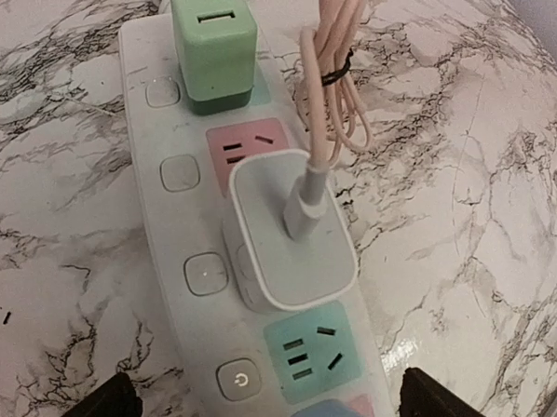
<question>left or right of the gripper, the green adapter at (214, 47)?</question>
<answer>Looks like left.</answer>
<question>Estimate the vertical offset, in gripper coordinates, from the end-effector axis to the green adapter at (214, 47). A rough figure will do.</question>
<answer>The gripper's vertical error to the green adapter at (214, 47), expressed in its own frame, is 4 inches up.</answer>
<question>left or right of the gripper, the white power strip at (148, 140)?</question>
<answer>Looks like left.</answer>
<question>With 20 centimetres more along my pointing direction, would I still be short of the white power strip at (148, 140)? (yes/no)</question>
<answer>no</answer>
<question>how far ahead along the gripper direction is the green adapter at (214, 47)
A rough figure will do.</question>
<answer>The green adapter at (214, 47): 2 inches.</answer>
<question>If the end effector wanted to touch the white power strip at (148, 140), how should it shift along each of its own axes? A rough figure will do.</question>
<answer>You'd move 2 inches left, 3 inches up and 3 inches forward.</answer>
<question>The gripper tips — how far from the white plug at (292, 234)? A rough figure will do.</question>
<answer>The gap is 2 inches.</answer>
